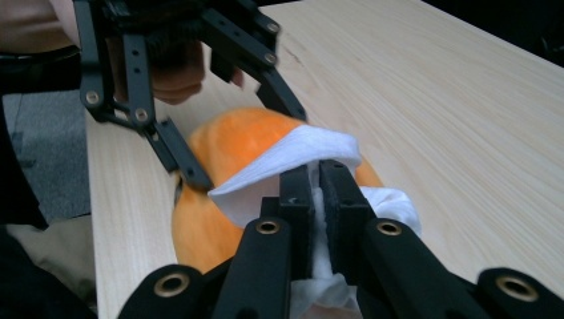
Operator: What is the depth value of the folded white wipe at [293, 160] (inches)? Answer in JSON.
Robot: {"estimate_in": 3.9}
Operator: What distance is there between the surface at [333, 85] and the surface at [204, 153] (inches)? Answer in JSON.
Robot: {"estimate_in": 10.1}
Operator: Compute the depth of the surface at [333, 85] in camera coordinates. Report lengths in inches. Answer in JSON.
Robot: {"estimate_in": 14.0}
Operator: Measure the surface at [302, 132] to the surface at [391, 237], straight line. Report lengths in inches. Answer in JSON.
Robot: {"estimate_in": 2.4}
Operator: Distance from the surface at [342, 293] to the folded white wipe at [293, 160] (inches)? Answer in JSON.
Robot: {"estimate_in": 1.7}
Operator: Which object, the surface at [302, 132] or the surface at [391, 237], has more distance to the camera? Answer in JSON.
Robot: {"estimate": "surface at [302, 132]"}
